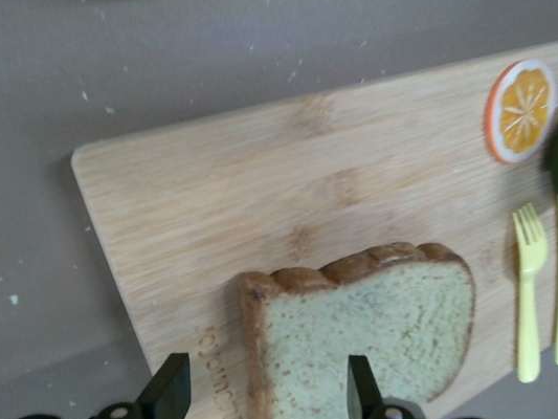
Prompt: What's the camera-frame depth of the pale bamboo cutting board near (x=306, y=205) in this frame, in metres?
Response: Roughly 0.190 metres from the viewpoint.

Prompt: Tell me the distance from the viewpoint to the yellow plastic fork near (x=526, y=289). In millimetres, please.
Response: Depth: 276 millimetres.

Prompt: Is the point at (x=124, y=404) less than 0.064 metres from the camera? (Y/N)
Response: N.

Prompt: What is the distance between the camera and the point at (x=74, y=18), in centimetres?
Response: About 14.8 centimetres.

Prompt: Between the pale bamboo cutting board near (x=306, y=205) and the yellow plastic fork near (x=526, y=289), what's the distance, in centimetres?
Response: approx 19.3 centimetres

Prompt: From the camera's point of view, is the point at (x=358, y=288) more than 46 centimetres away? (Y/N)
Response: N.

